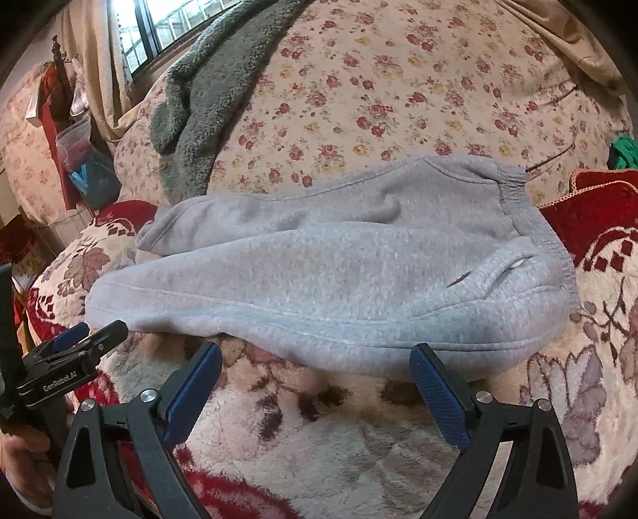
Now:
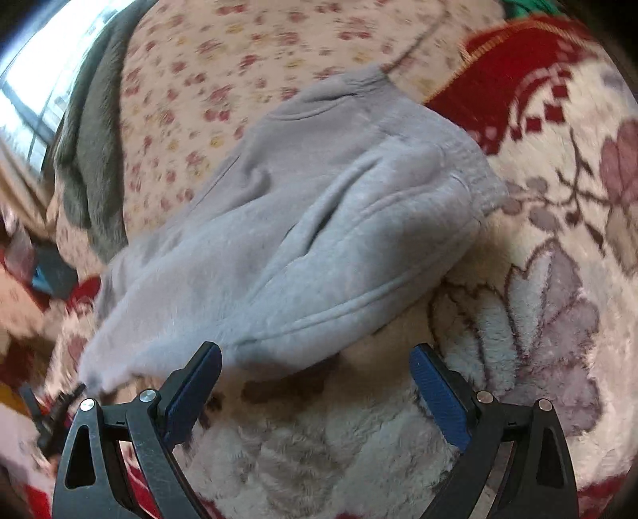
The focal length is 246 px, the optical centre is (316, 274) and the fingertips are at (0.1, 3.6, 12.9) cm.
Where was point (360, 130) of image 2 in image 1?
[491, 212]
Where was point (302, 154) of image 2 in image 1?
[436, 205]
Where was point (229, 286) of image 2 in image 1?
[383, 293]
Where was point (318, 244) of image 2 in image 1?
[496, 295]
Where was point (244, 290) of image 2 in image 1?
[398, 302]
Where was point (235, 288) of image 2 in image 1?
[389, 297]
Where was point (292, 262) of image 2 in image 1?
[477, 300]
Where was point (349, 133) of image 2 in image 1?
[481, 210]
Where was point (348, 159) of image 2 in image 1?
[479, 232]
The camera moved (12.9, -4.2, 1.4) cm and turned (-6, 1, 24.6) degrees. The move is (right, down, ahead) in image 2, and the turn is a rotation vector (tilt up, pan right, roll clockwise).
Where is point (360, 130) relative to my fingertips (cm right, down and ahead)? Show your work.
Match in image 1: (491, 212)
Lens distortion: too large to triangulate
Depth by eye ≈ 25.0 cm
Right of the camera ≈ 5.3 cm
Down from the camera ≈ -17.0 cm
From the fingertips = (right, down, depth) − fingertips = (5.3, -17.0, 25.0) − (0.1, 3.6, 12.9) = (5.2, -20.6, 12.1) cm
Between the fingers? no
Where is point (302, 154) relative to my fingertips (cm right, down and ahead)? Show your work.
Match in image 1: (436, 205)
Lens distortion: too large to triangulate
Depth by eye ≈ 30.3 cm
Right of the camera ≈ -1.8 cm
Down from the camera ≈ -16.3 cm
From the fingertips = (right, down, depth) − fingertips = (-1.8, -16.3, 30.3) − (0.1, 3.6, 12.9) = (-1.9, -19.9, 17.4) cm
Between the fingers? no
